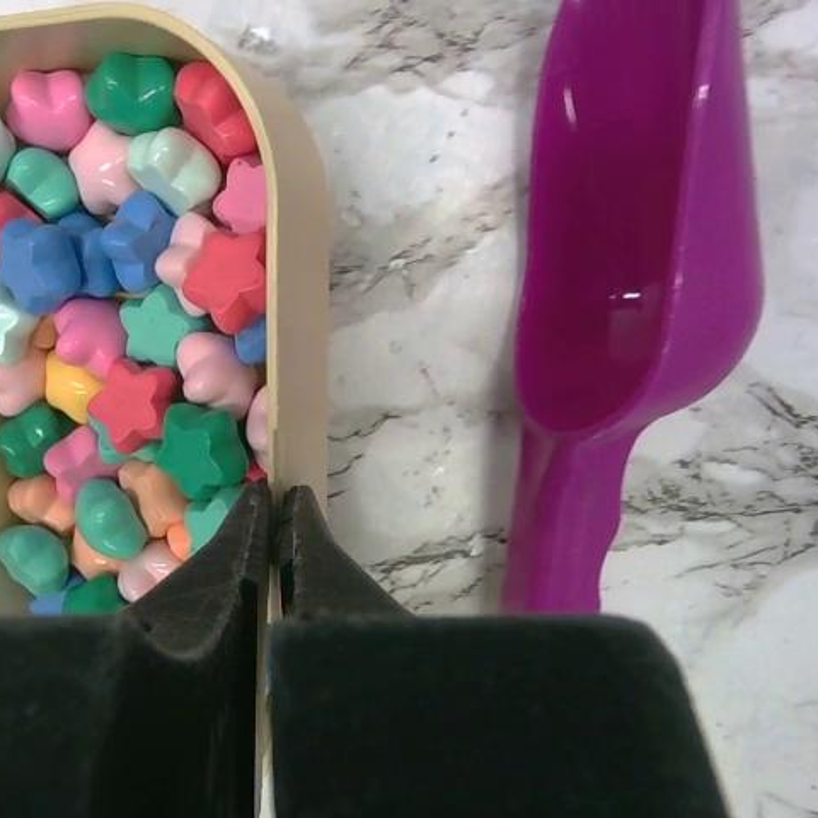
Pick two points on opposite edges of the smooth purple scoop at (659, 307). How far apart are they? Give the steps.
Real size ~ 5.9 cm
Edge pixels: (521, 298), (759, 315)
Size in the image = sqrt((759 - 521)**2 + (315 - 298)**2) = 239 px
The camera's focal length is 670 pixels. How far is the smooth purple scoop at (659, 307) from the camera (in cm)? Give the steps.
Distance = focal length * real size / size in the image = 670 * 5.9 / 239 = 16.5 cm
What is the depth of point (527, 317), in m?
0.188
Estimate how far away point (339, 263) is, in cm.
19.3
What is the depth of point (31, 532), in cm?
19.4
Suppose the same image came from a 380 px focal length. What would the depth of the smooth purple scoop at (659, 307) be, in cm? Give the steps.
Distance = focal length * real size / size in the image = 380 * 5.9 / 239 = 9.4 cm
